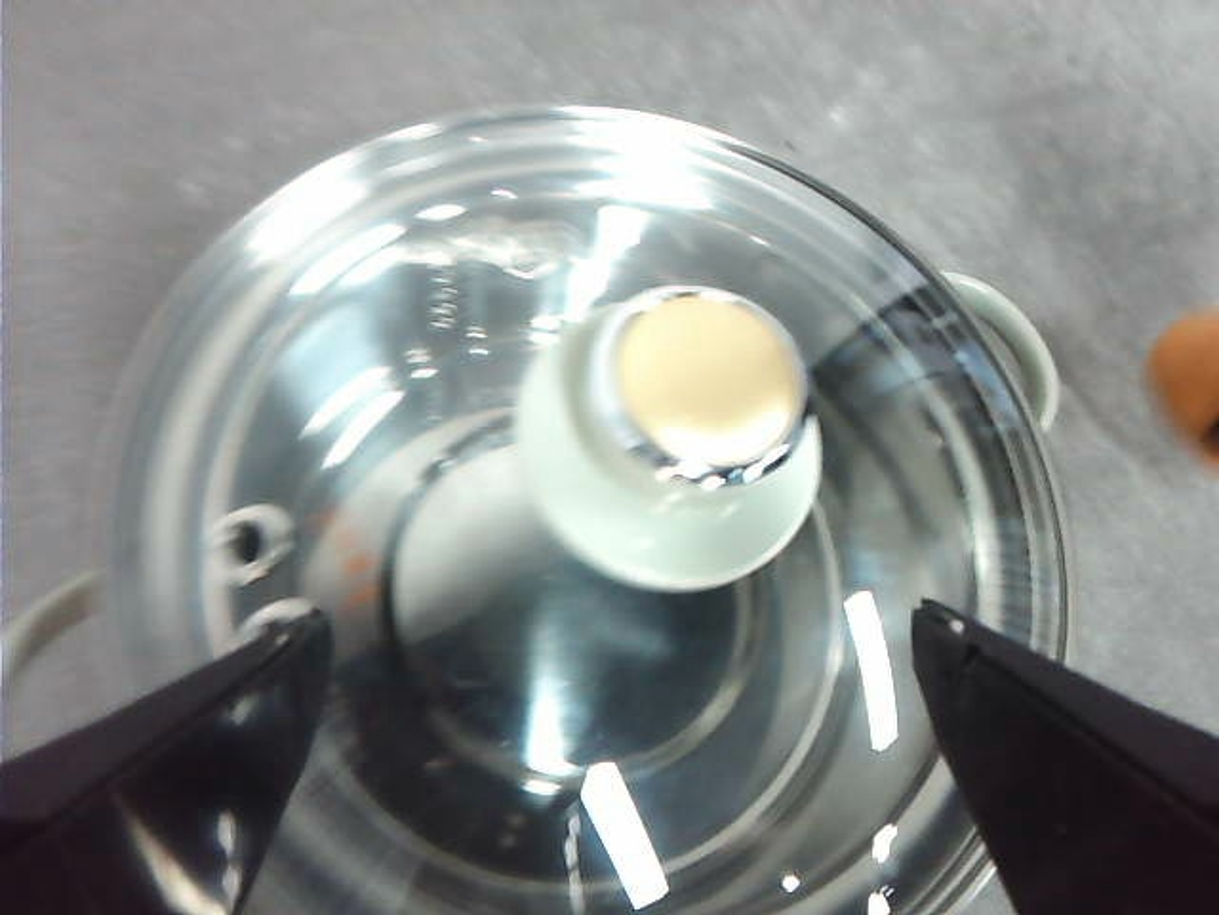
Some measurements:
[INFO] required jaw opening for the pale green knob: 6.0 cm.
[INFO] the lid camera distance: 18.0 cm.
